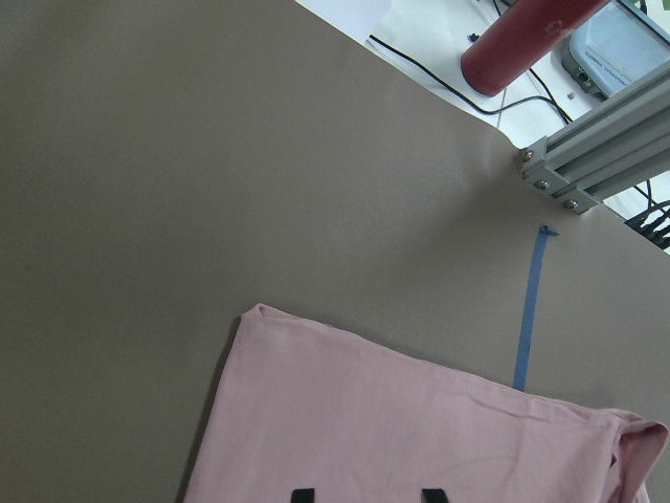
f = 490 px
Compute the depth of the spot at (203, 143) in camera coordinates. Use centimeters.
About 28.7 cm.
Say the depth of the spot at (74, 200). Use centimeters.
24.5 cm, roughly.
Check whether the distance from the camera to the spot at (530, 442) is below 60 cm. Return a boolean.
true
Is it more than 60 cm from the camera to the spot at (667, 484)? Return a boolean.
false
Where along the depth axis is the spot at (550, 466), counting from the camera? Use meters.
Approximately 0.320 m.
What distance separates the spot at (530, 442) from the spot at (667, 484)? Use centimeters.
I get 13.9 cm.
